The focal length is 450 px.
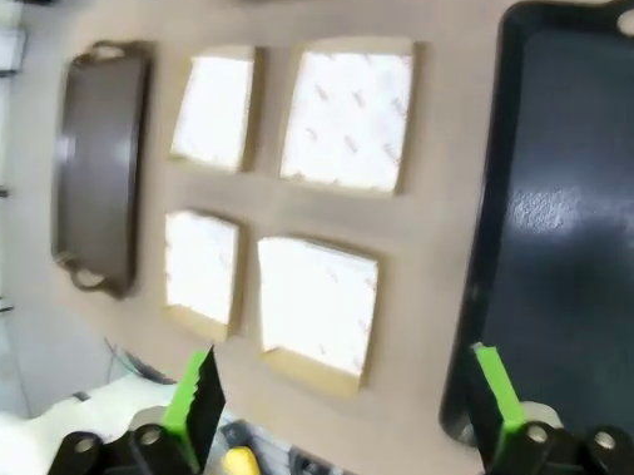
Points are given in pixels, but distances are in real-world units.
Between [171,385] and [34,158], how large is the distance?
103.72 inches

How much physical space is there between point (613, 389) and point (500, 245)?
16.5 cm

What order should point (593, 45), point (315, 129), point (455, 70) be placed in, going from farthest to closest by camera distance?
point (315, 129) > point (455, 70) > point (593, 45)

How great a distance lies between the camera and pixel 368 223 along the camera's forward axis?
0.44 m

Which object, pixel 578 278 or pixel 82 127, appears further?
pixel 82 127

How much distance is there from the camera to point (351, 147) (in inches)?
17.33

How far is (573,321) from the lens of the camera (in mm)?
334

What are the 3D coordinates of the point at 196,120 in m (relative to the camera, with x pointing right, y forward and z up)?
(-0.157, 0.560, 0.150)

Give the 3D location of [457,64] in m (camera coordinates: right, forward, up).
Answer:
(0.126, 0.374, 0.155)

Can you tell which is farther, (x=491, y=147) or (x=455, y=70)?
(x=455, y=70)

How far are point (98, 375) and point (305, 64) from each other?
99.49 inches

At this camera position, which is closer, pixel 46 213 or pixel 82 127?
pixel 82 127

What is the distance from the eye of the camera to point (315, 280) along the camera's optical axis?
46.7cm

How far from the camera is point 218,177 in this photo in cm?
54.6

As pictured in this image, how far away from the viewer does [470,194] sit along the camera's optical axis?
1.251ft

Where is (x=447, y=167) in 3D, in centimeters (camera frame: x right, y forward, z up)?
(11.6, 39.0, 6.3)

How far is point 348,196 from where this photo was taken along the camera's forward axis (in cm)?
44.8

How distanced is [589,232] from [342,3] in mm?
329

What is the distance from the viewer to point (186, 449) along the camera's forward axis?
0.11 m

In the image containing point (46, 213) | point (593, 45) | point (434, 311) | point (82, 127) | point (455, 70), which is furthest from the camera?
point (46, 213)

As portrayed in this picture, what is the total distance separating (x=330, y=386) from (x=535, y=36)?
402 millimetres

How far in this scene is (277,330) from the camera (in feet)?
1.65

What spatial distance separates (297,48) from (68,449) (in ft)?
1.50
